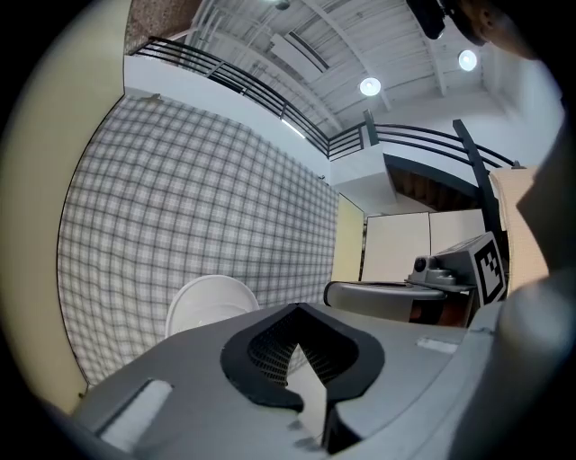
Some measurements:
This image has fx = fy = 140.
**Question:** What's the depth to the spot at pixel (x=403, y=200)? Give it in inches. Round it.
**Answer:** 99 inches.

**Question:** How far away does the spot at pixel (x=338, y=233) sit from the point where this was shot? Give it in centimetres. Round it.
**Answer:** 131 centimetres.

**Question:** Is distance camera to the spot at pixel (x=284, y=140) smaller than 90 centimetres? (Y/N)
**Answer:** N.

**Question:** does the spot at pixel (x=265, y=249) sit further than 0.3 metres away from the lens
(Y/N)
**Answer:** Y.

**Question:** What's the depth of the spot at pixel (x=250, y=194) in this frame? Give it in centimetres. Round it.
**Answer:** 70 centimetres.

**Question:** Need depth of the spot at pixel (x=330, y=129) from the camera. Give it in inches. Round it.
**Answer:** 119 inches.

